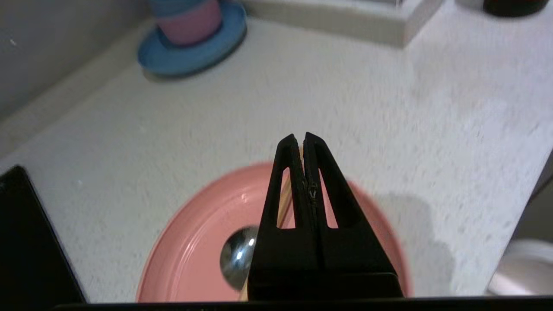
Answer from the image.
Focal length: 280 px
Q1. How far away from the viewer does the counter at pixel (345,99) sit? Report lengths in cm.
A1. Its depth is about 30.7 cm.

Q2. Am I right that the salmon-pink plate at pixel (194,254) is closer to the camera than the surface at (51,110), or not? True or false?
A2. True.

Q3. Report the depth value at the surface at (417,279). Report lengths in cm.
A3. I'd estimate 19.1 cm.

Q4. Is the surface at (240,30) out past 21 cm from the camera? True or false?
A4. True.

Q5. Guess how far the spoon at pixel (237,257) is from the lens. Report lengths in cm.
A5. About 23.3 cm.

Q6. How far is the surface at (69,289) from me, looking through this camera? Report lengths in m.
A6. Looks like 0.258 m.

